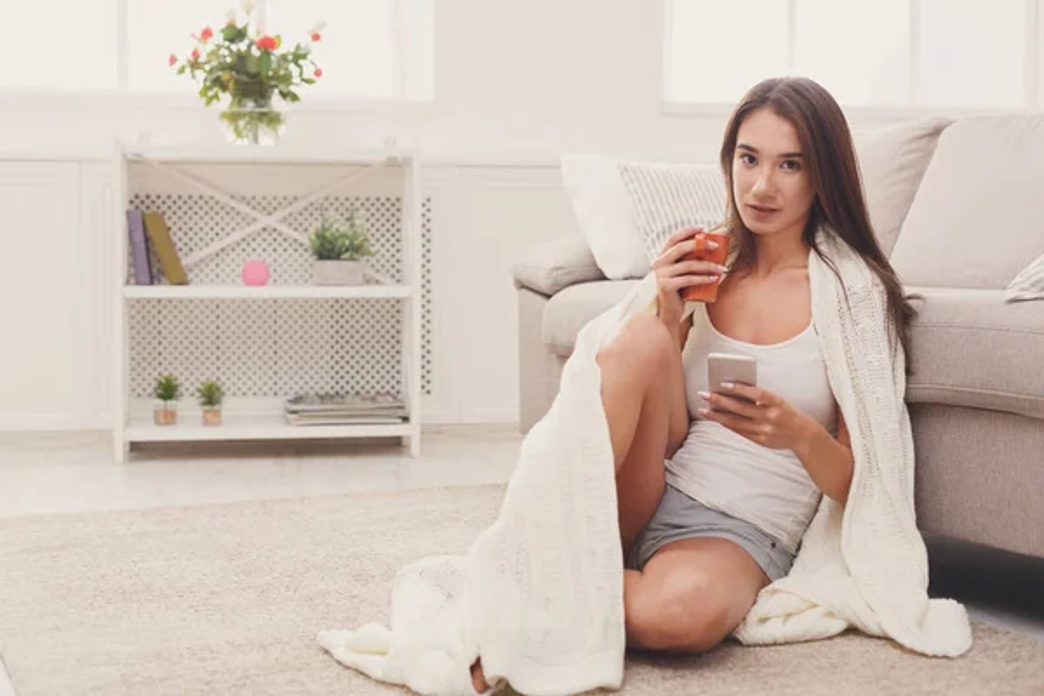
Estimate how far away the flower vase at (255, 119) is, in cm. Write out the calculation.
Edge pixels: (219, 117), (284, 117)
True span ≈ 18.0 cm
Span in the image = 284 − 219 = 65 px
Focal length ≈ 1390 px
Distance = focal length × true span / span in the image = 1390 × 18.0 / 65 = 384.9 cm
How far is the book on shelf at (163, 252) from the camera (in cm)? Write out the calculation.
Edge pixels: (148, 210), (178, 285)
True span ≈ 22.5 cm
Span in the image = √((178 − 148)² + (285 − 210)²) = 81 px
Distance = focal length × true span / span in the image = 1390 × 22.5 / 81 = 386.1 cm
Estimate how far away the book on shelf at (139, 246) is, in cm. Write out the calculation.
Edge pixels: (132, 208), (143, 285)
True span ≈ 21.5 cm
Span in the image = √((143 − 132)² + (285 − 208)²) = 78 px
Distance = focal length × true span / span in the image = 1390 × 21.5 / 78 = 383.1 cm
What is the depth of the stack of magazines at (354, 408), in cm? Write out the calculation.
Edge pixels: (284, 410), (407, 408)
True span ≈ 34.2 cm
Span in the image = √((407 − 284)² + (410 − 408)²) = 123 px
Distance = focal length × true span / span in the image = 1390 × 34.2 / 123 = 386.5 cm
